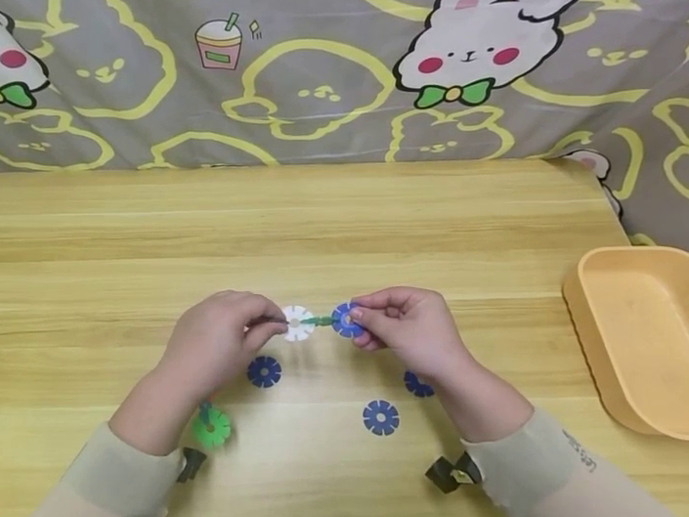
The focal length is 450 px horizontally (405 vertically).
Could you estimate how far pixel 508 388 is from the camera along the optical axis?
0.431 meters

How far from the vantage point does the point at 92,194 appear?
2.194 feet

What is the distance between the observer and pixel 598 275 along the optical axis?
2.014 ft

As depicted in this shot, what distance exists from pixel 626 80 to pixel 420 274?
1.207 feet

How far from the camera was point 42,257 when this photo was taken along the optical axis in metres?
0.603

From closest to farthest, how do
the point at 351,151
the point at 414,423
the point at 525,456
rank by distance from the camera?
the point at 525,456 < the point at 414,423 < the point at 351,151

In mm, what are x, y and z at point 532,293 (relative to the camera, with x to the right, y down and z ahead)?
(247, 51, 655)

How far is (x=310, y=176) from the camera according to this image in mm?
726

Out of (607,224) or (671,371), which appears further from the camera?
(607,224)

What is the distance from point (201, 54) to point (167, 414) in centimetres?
44.5

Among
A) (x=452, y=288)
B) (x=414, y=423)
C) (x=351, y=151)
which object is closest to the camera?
(x=414, y=423)

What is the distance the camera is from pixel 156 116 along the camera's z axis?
1.971ft

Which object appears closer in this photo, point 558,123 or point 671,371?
point 671,371

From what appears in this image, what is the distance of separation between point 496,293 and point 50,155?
694 mm

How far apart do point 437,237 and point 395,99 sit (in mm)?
227

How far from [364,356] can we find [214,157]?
40.7 cm

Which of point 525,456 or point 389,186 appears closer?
point 525,456

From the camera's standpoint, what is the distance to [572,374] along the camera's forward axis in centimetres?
60.6

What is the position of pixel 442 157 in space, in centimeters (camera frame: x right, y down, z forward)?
(15.6, -18.3, 76.1)

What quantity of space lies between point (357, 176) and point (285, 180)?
0.378ft

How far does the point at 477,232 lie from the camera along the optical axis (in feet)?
2.315

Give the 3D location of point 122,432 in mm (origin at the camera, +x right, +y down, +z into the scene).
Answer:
(-183, 161, 362)

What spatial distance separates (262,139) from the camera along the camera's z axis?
0.676m
